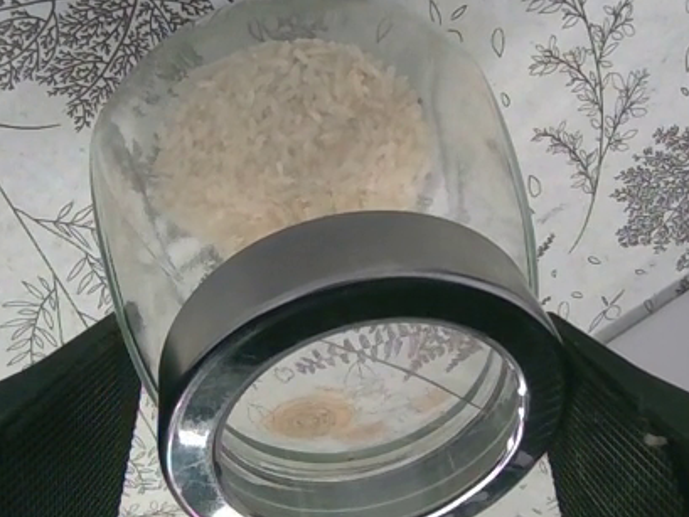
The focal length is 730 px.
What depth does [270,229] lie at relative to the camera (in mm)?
115

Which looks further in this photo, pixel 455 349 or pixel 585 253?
pixel 585 253

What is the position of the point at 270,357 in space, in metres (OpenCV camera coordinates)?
(-0.011, 0.014, 0.107)

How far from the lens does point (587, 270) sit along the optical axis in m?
0.255

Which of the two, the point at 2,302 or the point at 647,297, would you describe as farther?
the point at 647,297

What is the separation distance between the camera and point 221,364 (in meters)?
0.106

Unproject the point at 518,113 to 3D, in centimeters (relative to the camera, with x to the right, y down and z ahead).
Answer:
(5.1, -4.3, 21.1)

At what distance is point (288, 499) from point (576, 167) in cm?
14.7

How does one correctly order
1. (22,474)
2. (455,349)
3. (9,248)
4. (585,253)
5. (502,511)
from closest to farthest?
(22,474), (455,349), (9,248), (585,253), (502,511)

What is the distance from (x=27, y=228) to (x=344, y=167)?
12.1 centimetres

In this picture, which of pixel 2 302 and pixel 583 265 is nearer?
pixel 2 302

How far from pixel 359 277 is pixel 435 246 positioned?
14 mm

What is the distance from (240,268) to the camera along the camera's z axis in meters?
0.110

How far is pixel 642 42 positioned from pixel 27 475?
191 millimetres

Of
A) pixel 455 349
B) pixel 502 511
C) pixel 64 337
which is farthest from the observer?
pixel 502 511

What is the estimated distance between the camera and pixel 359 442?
0.417ft

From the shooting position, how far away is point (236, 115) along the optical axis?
0.127 meters

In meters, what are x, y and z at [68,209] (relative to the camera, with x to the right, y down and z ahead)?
(-0.077, -0.014, 0.201)

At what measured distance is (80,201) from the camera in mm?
201

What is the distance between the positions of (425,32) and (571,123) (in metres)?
0.059

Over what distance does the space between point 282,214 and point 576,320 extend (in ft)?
0.602

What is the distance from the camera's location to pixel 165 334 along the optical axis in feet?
0.386

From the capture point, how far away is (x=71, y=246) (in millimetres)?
209
